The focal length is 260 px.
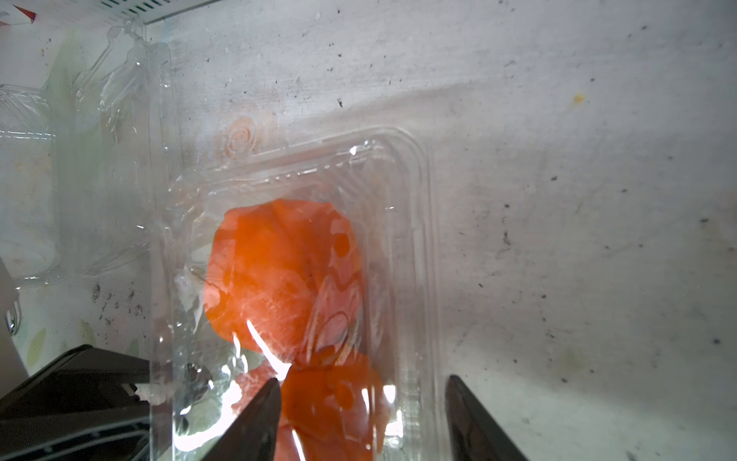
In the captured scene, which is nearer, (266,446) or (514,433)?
(266,446)

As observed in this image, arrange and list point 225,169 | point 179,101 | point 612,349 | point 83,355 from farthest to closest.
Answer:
point 179,101, point 225,169, point 83,355, point 612,349

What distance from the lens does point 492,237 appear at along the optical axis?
0.134 m

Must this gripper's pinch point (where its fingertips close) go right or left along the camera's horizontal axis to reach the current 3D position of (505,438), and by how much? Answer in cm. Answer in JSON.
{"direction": "right", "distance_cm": 3.6}

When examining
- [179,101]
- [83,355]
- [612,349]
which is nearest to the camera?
[612,349]

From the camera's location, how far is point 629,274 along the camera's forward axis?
11.4cm

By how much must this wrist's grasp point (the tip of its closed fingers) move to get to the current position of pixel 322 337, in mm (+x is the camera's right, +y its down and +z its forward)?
(-18, -11, 17)

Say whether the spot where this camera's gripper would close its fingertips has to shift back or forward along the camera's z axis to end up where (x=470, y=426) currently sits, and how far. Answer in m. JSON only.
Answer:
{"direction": "back", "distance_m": 0.022}

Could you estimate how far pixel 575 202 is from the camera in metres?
0.123

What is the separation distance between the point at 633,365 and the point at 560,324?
0.097 feet

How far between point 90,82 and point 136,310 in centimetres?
24.4

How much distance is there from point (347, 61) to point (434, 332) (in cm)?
16.7

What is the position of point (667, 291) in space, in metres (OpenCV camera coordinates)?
(0.130, 0.020, 0.109)

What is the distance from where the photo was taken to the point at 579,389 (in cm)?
11.8

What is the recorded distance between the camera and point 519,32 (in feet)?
0.443

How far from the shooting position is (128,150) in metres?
0.252

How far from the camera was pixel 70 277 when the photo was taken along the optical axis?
0.912ft

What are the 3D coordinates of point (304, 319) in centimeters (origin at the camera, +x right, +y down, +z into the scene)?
(-2.5, 3.2, 11.2)

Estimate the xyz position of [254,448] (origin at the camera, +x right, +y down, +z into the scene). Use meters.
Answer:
(-0.030, 0.054, 0.071)

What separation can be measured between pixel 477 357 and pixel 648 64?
0.487ft

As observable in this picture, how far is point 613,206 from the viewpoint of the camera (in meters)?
0.117

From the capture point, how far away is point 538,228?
12.7cm

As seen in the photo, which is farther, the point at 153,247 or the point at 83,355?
the point at 153,247

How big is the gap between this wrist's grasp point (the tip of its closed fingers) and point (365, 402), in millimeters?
24

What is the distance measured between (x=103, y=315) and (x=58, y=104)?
0.250 m

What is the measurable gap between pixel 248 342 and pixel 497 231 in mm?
131

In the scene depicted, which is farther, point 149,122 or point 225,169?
point 149,122
